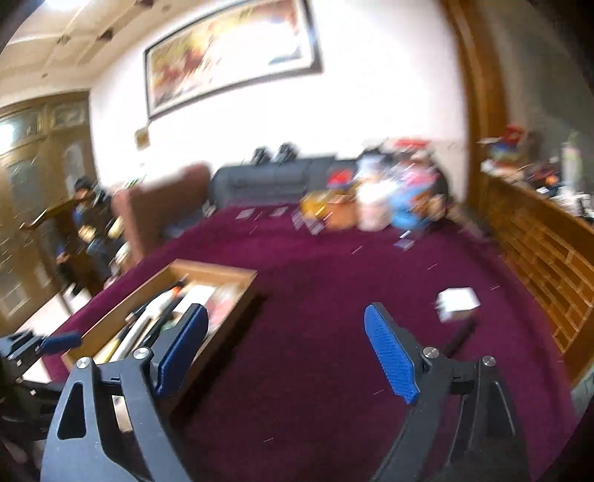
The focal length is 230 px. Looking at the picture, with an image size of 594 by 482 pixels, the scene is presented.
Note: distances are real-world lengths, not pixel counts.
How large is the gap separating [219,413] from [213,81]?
7.303ft

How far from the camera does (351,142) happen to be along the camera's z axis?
62.15 inches

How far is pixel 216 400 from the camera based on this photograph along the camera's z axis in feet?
0.646

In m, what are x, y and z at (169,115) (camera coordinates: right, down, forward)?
(-1.168, -1.291, 1.827)

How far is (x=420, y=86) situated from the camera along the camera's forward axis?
1206 mm

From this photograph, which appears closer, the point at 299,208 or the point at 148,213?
the point at 299,208

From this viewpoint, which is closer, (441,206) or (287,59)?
(441,206)

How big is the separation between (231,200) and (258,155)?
417 mm

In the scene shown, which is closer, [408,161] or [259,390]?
[259,390]

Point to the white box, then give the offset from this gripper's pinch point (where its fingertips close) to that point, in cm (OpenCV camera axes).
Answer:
(459,299), offset (24.5, 4.3, 12.0)

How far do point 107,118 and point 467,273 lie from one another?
3.623m

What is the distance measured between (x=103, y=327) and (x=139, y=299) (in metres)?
0.093

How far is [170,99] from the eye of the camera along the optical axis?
1.748 meters

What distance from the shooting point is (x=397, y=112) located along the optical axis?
1370 mm

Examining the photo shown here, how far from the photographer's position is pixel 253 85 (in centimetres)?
155.1

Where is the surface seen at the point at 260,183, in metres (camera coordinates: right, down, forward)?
(-0.183, -0.442, 1.644)

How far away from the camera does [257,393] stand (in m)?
0.206

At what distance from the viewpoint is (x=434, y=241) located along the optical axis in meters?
0.439
